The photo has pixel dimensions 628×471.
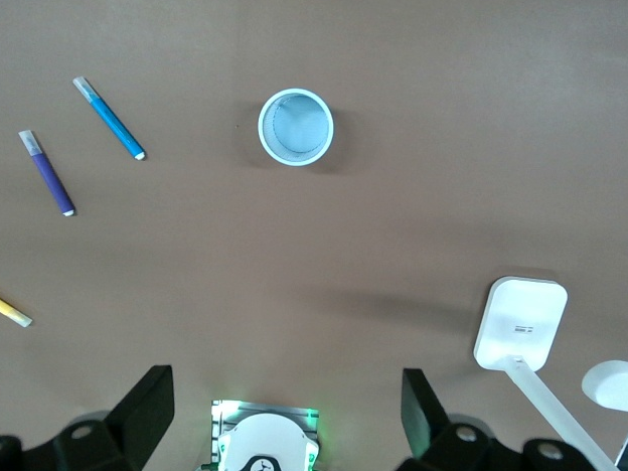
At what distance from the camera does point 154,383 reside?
5.24 inches

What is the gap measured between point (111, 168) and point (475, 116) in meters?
0.540

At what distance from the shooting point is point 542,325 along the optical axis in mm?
631

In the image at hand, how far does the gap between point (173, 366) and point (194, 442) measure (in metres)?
0.173

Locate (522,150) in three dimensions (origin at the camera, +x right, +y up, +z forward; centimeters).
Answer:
(30.3, 12.4, 56.0)

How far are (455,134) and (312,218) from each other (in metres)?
0.242

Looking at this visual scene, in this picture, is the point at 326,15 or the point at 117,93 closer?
the point at 326,15

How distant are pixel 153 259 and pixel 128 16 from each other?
1.148 ft

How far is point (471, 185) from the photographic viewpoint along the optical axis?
57.7 cm

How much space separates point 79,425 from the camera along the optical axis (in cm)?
10.8

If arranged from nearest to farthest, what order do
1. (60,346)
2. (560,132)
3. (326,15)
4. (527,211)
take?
(326,15), (560,132), (527,211), (60,346)

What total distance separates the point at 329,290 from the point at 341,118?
10.63 inches

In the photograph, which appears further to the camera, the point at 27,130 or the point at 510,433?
the point at 510,433

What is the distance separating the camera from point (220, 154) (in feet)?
1.885

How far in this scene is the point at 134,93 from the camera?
21.70 inches

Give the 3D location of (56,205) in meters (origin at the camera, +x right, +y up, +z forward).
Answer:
(-0.401, 0.046, 0.606)

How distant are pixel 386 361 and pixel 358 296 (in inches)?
5.39

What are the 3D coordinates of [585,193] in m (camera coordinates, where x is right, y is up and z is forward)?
(0.407, 0.063, 0.576)

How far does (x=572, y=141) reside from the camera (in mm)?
554

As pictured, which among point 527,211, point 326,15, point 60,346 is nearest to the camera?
point 326,15

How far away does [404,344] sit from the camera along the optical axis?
665 millimetres

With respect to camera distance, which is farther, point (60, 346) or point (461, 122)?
point (60, 346)

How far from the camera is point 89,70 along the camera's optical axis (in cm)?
54.4
